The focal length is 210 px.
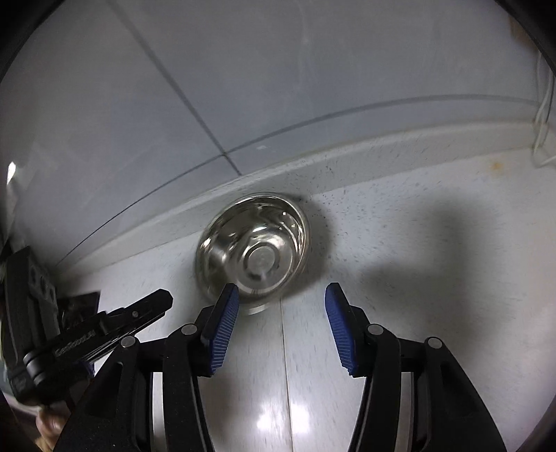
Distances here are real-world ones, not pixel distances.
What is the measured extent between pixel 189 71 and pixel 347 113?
0.17m

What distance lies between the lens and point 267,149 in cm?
23.4

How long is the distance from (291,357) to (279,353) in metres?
0.01

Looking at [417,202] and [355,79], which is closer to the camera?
[355,79]

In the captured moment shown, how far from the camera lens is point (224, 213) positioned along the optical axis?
9.93 inches

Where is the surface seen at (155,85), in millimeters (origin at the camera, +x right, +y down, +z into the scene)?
(-124, -157, 155)

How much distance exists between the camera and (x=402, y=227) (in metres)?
0.21

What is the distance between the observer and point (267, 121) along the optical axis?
20.6 centimetres

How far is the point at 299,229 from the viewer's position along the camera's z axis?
225 mm

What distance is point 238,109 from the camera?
19.2 centimetres

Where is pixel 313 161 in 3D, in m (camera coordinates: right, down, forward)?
(0.044, -0.087, 0.234)

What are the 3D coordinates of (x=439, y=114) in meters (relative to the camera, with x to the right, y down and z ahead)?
(0.204, -0.152, 0.176)

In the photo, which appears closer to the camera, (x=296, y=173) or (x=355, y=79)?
(x=355, y=79)

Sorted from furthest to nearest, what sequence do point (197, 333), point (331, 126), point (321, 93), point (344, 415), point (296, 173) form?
point (296, 173) > point (331, 126) > point (321, 93) > point (344, 415) > point (197, 333)

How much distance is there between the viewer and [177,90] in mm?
165

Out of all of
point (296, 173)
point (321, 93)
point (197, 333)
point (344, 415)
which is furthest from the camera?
point (296, 173)

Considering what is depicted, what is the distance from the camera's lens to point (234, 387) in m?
0.19

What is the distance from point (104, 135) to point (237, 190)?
0.20 metres

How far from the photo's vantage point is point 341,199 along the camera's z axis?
0.25 m

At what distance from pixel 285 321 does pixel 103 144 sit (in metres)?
0.32

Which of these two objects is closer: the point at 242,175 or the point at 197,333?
the point at 197,333

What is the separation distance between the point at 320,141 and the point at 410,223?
13.7 cm

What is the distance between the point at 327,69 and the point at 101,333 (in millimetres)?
310
